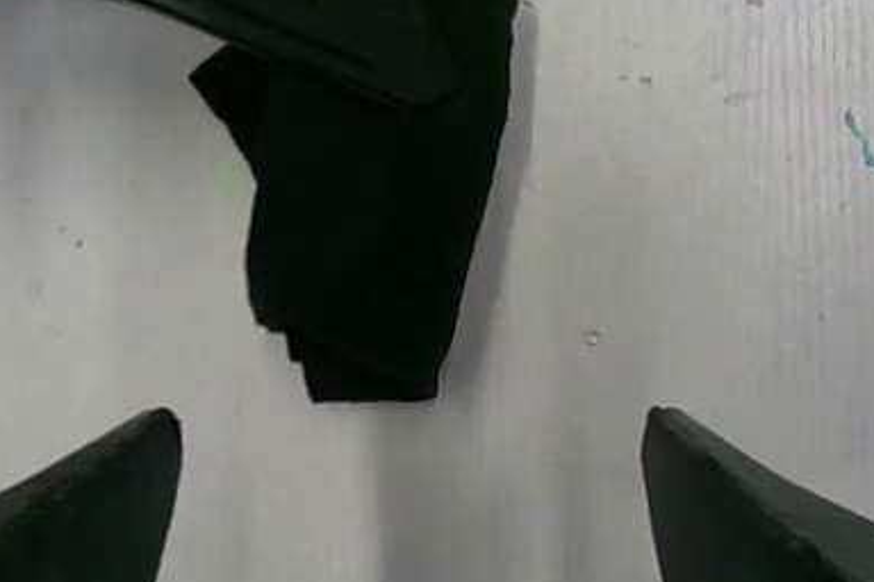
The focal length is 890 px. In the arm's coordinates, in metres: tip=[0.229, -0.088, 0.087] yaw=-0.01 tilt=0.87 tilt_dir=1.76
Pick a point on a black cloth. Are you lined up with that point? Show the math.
Black cloth: at (372, 189)
Going straight down, the gripper lands at: (499, 375)
Gap right in the image ≈ -0.026 m
Gap up in the image ≈ 0.046 m
Image right, in the arm's axes = (cos(yaw), sin(yaw)) = (cos(-0.01), sin(-0.01)) = (1.000, -0.010)
Image up, in the arm's axes = (-sin(yaw), cos(yaw)) = (0.010, 1.000)
Move = gap right · image right + gap up · image up = -0.026 · (1.000, -0.010) + 0.046 · (0.010, 1.000) = (-0.026, 0.046) m
New position = tip + move = (0.229, -0.088) + (-0.026, 0.046) = (0.203, -0.042) m
Length of the move = √((-0.026)² + 0.046²) = 0.053 m
Lined up (within 0.02 m)? 0.053 ≥ 0.02, so no
